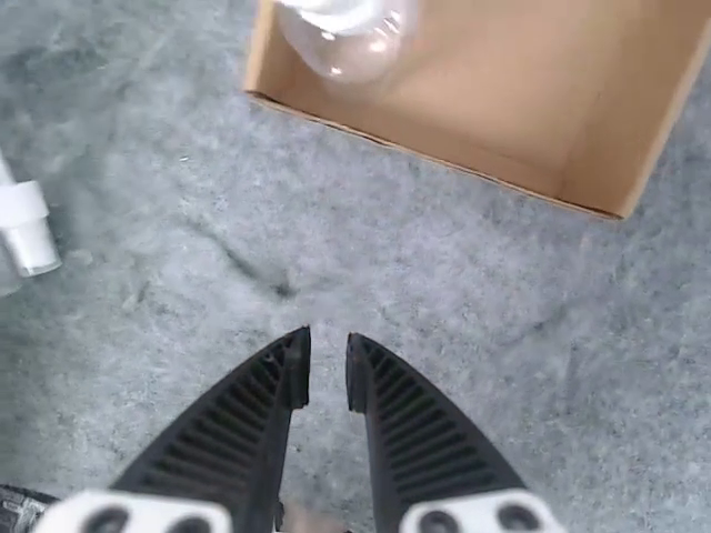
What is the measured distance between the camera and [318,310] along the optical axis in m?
0.251

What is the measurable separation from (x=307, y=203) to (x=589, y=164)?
0.129 metres

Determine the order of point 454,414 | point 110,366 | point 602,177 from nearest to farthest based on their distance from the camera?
point 454,414 → point 602,177 → point 110,366

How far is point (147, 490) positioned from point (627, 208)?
18.2 cm

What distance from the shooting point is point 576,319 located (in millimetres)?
256

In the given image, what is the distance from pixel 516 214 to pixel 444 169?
4.2cm

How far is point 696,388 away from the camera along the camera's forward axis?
0.267 metres

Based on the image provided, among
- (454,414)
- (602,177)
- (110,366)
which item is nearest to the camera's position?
(454,414)

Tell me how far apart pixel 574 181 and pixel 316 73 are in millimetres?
126

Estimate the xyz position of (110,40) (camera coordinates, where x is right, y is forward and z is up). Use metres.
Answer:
(-0.111, 0.218, 0.099)

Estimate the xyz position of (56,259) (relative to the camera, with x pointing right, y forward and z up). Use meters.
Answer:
(-0.144, 0.234, 0.004)

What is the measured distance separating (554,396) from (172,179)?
222mm

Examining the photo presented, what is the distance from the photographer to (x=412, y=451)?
92mm

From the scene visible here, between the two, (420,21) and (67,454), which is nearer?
(420,21)

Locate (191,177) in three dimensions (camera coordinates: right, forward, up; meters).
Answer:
(-0.081, 0.234, 0.042)

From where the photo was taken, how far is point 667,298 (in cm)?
25.5

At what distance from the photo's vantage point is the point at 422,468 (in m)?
0.088

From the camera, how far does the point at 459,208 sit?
0.241m

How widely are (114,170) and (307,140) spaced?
0.089 metres

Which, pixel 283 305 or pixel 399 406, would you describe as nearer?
pixel 399 406

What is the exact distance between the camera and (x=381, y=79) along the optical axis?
0.220 m

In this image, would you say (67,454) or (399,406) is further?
(67,454)

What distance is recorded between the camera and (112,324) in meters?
0.249
